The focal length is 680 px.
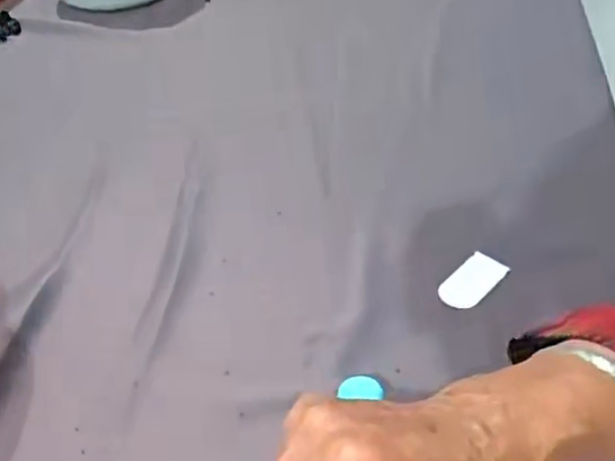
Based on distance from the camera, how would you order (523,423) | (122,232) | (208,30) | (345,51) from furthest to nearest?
(345,51) → (208,30) → (122,232) → (523,423)

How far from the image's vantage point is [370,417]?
0.24 m

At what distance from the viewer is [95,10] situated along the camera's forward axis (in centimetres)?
72.3

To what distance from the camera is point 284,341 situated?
0.40 m

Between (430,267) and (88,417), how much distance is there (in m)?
0.23

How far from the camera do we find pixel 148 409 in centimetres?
35.2

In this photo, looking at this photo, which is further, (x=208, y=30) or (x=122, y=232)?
(x=208, y=30)

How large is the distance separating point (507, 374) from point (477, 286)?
0.14m

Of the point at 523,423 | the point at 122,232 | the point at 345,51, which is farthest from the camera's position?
the point at 345,51

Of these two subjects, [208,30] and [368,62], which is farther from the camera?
[368,62]

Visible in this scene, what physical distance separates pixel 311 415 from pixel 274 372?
0.466ft

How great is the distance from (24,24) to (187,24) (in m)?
0.18

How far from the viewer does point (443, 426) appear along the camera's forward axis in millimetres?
250

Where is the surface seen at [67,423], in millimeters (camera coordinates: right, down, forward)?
(-130, 104, 343)

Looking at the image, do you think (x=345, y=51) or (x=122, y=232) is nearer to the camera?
(x=122, y=232)

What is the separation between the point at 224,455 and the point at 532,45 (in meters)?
0.94

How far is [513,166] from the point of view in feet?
4.14

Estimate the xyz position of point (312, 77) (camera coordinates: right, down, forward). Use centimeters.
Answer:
(0.0, -20.6, 93.7)

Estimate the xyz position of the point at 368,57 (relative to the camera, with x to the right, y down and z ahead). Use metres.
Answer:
(0.073, -0.230, 0.949)

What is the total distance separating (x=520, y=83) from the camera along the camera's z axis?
1.15m

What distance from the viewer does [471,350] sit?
403 mm

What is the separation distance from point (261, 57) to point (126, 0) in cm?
20.9

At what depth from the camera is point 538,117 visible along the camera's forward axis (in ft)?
3.97
